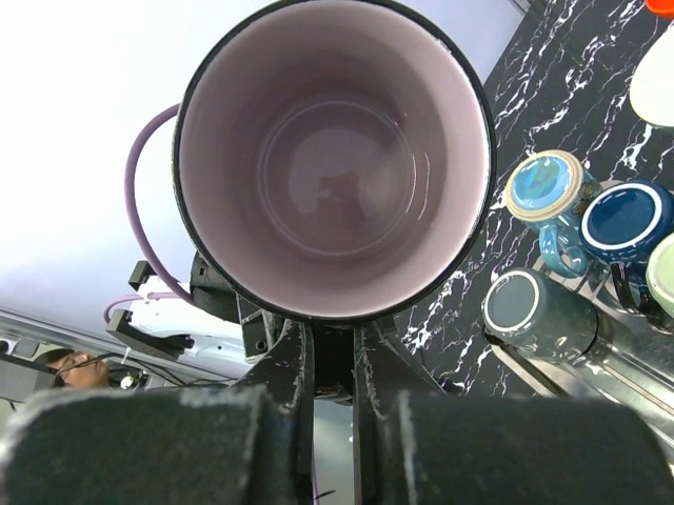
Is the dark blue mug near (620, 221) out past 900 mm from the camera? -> No.
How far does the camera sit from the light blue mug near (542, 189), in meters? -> 0.434 m.
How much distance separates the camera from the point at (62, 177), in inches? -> 27.7 in.
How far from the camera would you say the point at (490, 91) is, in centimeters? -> 80.5 cm.
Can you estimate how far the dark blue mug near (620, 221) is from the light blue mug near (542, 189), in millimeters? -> 80 mm.
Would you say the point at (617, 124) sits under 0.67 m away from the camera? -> Yes.
